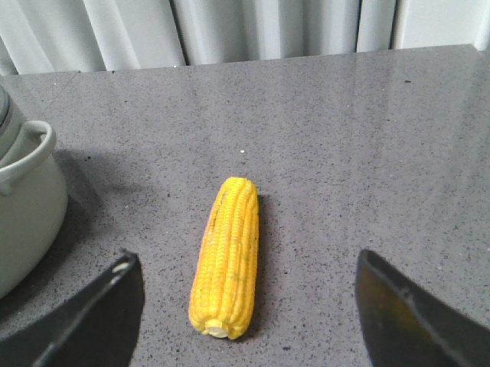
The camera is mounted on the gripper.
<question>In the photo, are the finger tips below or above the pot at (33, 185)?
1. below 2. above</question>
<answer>1</answer>
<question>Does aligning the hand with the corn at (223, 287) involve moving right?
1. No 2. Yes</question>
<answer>1</answer>
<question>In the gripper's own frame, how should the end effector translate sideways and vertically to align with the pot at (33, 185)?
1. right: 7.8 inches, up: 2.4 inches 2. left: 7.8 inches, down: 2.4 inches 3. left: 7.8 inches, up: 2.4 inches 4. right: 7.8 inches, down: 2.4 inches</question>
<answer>2</answer>
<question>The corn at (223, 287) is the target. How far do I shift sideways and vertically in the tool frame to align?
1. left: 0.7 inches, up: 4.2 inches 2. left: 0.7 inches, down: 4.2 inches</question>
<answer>2</answer>
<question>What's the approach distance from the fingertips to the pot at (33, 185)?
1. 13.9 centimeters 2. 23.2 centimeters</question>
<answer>2</answer>
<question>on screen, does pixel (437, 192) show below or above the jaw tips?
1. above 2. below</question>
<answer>1</answer>
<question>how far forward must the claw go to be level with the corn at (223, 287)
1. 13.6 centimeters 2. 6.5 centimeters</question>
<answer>1</answer>
